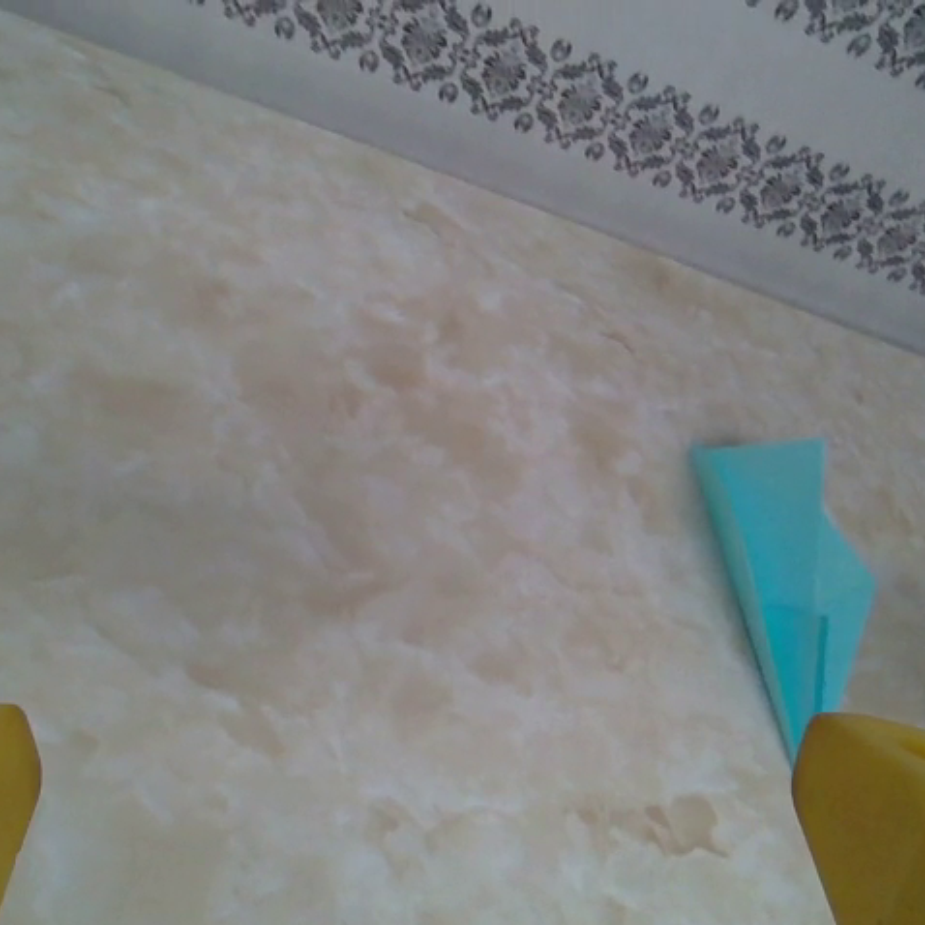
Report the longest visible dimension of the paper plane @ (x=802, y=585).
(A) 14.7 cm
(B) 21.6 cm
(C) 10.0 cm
A
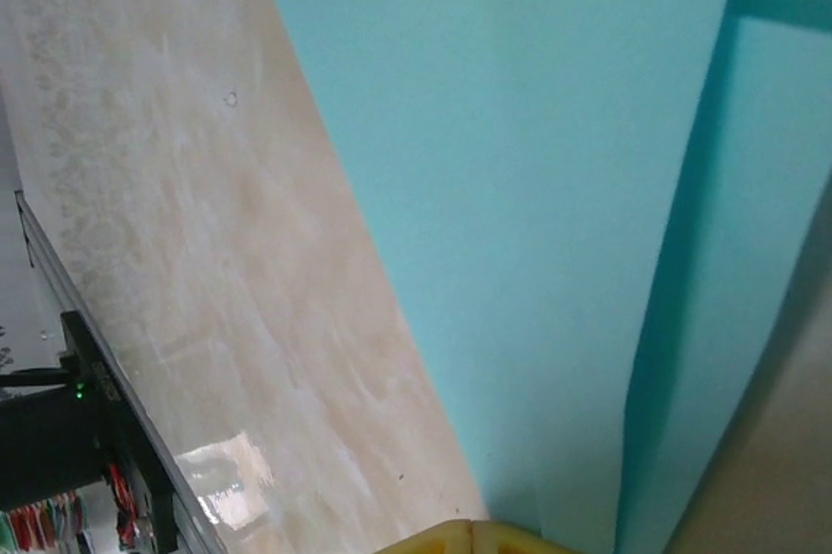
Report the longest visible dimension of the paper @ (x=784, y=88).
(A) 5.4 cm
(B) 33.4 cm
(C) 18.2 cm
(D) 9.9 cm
A
